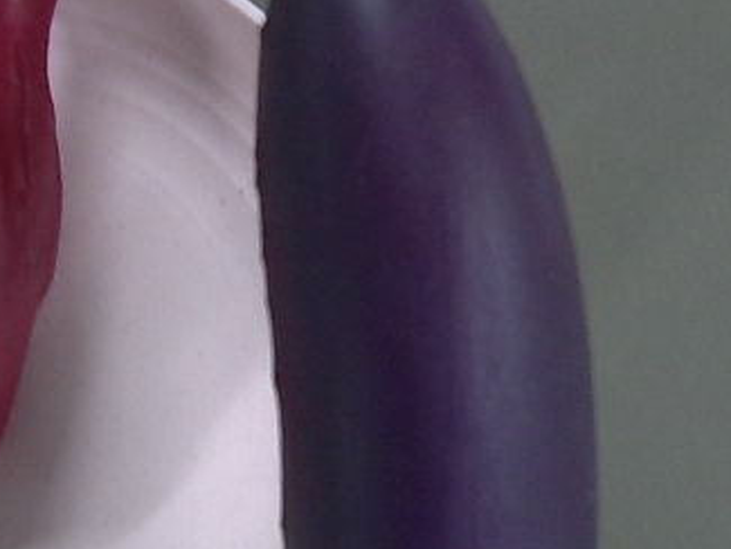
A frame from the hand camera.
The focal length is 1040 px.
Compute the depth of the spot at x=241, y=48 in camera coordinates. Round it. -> Approx. 23 centimeters.
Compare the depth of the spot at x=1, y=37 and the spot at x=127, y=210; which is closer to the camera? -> The spot at x=1, y=37.
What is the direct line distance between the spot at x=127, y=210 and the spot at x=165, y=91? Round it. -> Approx. 3 centimeters.
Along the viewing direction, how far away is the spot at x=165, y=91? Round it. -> Approx. 24 centimeters.
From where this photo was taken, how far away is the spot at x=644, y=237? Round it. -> Approx. 25 centimeters.
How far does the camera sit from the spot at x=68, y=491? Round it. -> Approx. 23 centimeters.
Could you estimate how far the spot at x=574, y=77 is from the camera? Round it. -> Approx. 25 centimeters.
